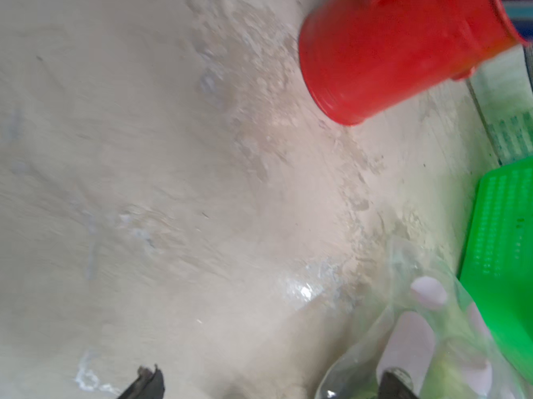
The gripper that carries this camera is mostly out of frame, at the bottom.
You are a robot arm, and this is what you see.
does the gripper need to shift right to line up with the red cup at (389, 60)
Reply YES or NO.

YES

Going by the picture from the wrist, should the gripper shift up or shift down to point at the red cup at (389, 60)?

Up

